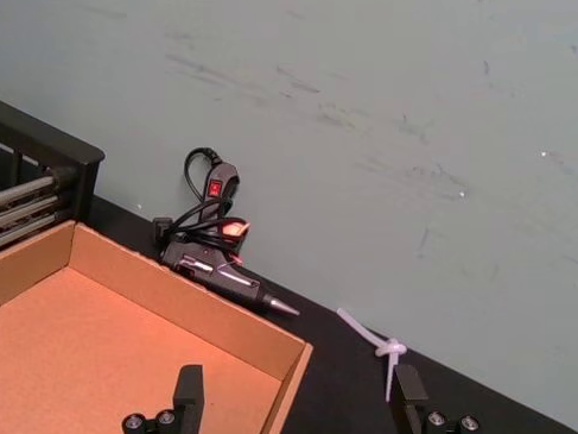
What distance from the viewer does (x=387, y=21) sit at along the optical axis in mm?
348

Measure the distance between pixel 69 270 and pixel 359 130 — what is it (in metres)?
0.251

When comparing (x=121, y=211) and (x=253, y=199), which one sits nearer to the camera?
(x=253, y=199)

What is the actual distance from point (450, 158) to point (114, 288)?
0.904 ft

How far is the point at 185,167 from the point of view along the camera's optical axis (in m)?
0.430

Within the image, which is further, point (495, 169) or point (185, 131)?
point (185, 131)

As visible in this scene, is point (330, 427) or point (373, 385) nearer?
point (330, 427)

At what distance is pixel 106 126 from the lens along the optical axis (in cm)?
44.5

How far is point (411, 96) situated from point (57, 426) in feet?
1.045

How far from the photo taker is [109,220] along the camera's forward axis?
0.442 metres

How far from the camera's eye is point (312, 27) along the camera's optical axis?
1.196 feet

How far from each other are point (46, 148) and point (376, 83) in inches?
9.80

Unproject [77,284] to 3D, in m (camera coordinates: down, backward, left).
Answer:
(0.051, -0.343, 0.158)

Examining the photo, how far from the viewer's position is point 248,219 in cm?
43.0

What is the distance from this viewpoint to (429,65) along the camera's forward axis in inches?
13.74

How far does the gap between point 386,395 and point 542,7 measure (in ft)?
0.975

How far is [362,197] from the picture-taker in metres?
0.393

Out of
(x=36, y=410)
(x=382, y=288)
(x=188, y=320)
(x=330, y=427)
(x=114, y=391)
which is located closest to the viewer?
(x=36, y=410)

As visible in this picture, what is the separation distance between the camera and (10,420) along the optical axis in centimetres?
23.4

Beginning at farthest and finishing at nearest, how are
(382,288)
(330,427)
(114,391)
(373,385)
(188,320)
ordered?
(382,288), (373,385), (188,320), (330,427), (114,391)

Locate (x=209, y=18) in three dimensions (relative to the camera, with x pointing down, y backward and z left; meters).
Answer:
(-0.161, -0.385, 0.065)

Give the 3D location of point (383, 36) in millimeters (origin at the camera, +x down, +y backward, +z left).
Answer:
(-133, -351, -70)

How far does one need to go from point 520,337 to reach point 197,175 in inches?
12.43
